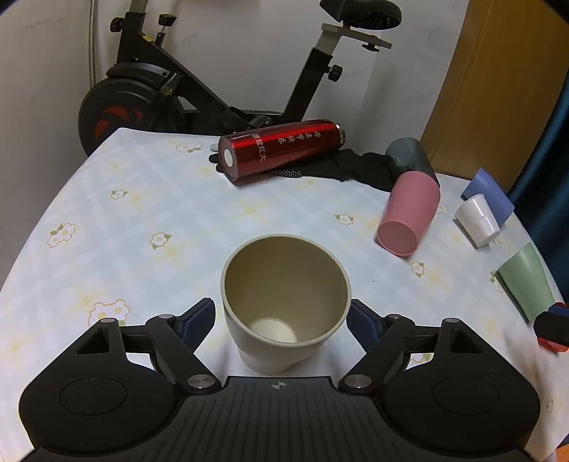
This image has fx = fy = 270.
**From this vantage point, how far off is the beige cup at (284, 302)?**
About 0.174 m

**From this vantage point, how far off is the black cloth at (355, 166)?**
About 0.382 m

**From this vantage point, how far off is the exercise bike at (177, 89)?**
About 0.650 m

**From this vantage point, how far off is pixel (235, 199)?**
About 0.313 m

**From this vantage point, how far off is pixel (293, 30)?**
About 0.726 m

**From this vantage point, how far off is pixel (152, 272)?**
About 0.231 m

